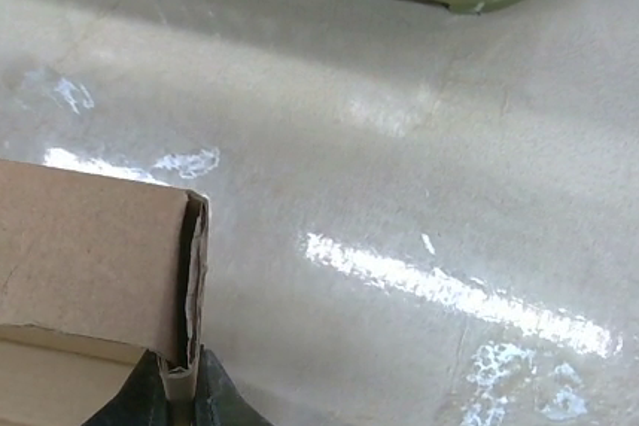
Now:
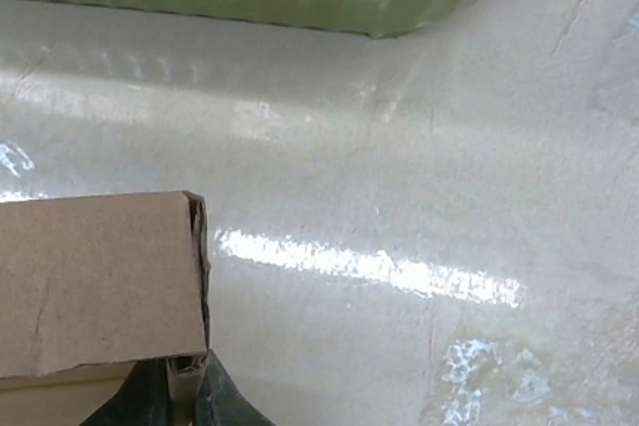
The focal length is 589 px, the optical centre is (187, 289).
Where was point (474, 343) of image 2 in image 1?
[509, 347]
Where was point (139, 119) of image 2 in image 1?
[200, 71]
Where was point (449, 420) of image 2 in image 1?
[466, 423]
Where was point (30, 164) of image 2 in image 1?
[91, 103]
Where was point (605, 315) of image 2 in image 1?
out of view
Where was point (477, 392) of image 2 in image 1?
[503, 399]
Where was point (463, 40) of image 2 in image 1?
[554, 24]
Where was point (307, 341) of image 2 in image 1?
[331, 316]
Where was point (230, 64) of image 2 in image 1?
[299, 25]
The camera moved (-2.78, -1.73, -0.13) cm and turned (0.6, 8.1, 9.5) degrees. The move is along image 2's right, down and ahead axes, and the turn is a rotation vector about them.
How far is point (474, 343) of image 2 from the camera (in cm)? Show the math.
In image 1: (509, 347)
Lens distortion: small
Corrected for the turn = (509, 347) rotated by (-0.6, -8.1, -9.5) degrees = (414, 305)
Shift in x = 414 − 474 = -60 px
Pixels from centre = 414 − 187 = 227 px
Depth = (focal length × move right − pixels from centre × move ahead) / shift = (589 × (-2.78) − 227 × (-0.13)) / (-60) = (-1637.42 − (-29.51)) / (-60) = -1607.91 / (-60) = 26.8 cm
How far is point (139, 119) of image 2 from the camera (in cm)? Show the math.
In image 1: (200, 71)
Lens distortion: small
Corrected for the turn = (200, 71) rotated by (-0.6, -8.1, -9.5) degrees = (81, 83)
Shift in x = 81 − 139 = -58 px
Pixels from centre = 81 − 187 = -106 px
Depth = (focal length × move right − pixels from centre × move ahead) / shift = (589 × (-2.78) − (-106) × (-0.13)) / (-58) = (-1637.42 − 13.78) / (-58) = -1651.2 / (-58) = 28.5 cm
